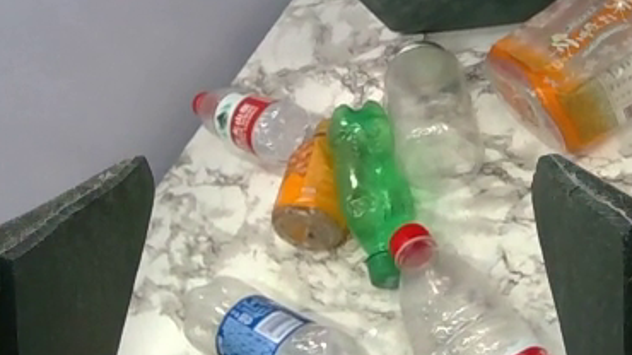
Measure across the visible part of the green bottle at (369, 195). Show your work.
True size ≈ 5.4 cm
Edge pixels: (342, 204), (407, 184)
Size in pixels = √((407 − 342)² + (204 − 184)²) = 68 px
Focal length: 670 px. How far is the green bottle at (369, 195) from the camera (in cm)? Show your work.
Depth = focal length × true size / size in pixels = 670 × 5.4 / 68 = 53.2 cm
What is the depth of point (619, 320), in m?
0.098
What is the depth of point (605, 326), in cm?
10.4
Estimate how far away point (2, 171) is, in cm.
77.5
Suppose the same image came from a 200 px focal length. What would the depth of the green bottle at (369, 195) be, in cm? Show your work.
Depth = focal length × true size / size in pixels = 200 × 5.4 / 68 = 15.9 cm
